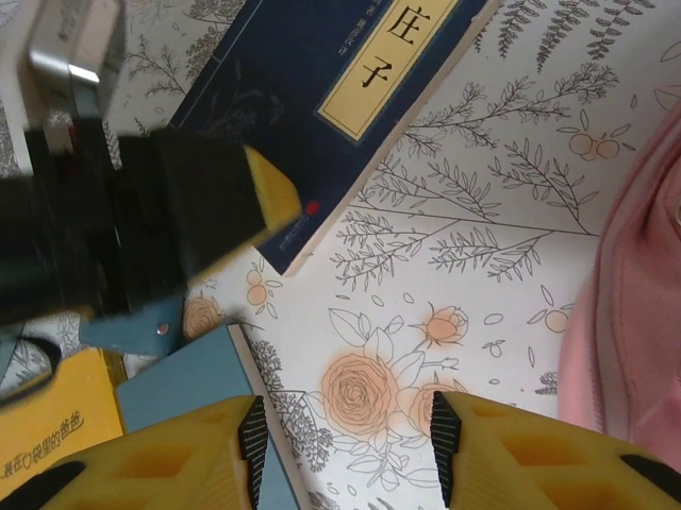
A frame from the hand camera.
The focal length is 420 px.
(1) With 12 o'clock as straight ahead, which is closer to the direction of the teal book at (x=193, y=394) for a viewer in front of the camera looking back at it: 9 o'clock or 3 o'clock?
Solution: 3 o'clock
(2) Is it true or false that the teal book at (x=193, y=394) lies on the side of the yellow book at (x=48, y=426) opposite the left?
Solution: true
